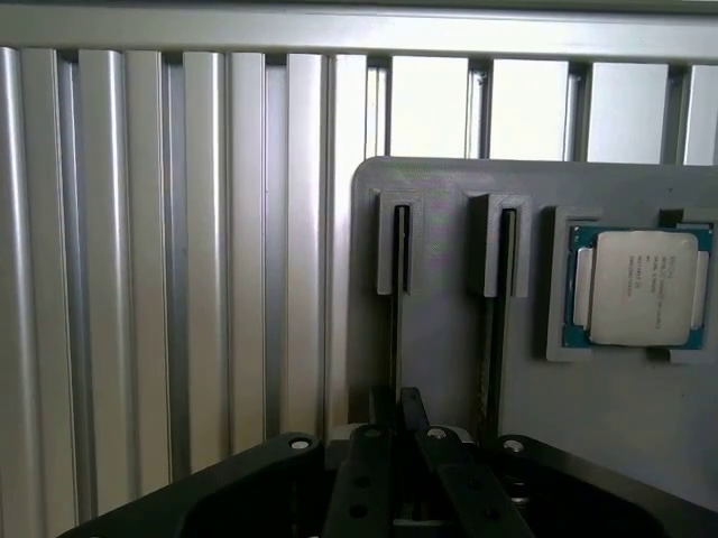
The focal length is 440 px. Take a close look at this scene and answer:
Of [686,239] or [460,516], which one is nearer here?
[460,516]

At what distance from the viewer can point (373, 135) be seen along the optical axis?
175 mm

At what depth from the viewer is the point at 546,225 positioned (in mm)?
166

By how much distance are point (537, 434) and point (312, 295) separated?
0.351ft

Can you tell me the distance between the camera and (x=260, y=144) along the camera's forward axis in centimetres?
17.4

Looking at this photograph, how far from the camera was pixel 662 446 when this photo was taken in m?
0.179

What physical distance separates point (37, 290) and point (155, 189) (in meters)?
0.064

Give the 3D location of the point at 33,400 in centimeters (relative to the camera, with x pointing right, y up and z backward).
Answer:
(-13.5, -5.2, -18.1)

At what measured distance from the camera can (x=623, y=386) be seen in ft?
0.579

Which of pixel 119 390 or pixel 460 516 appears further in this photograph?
pixel 119 390

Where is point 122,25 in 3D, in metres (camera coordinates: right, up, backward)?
(-0.090, 0.096, -0.168)

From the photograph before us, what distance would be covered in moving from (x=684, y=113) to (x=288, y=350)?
0.186 metres

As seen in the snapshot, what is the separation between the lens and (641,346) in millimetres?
175

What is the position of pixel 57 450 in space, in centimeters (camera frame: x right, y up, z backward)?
(-12.5, -7.3, -18.2)

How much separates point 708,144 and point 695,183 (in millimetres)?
21

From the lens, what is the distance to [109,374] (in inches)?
7.06

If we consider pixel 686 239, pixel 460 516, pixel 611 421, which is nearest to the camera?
pixel 460 516

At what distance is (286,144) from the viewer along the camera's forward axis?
175 millimetres

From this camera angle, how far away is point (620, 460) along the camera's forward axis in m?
0.179

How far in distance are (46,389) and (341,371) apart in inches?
4.80

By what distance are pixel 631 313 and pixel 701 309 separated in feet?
0.093

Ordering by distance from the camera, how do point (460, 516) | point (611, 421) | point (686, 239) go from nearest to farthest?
point (460, 516)
point (686, 239)
point (611, 421)
